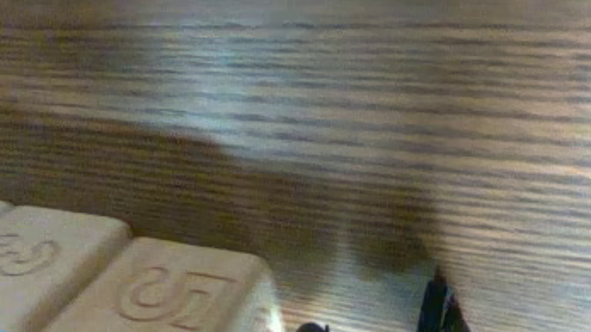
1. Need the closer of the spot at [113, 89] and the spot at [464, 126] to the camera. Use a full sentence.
Of the spot at [464, 126] and the spot at [113, 89], the one nearer the lens is the spot at [464, 126].
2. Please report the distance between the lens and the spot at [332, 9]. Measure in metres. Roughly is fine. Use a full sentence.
The camera is separated from the spot at [332, 9] by 0.07 metres.
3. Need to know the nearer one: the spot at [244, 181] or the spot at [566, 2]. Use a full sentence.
Looking at the spot at [244, 181] and the spot at [566, 2], the camera sits closer to the spot at [566, 2].
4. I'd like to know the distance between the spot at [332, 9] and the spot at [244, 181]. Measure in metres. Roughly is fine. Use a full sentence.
From the spot at [332, 9] to the spot at [244, 181] it is 0.04 metres.
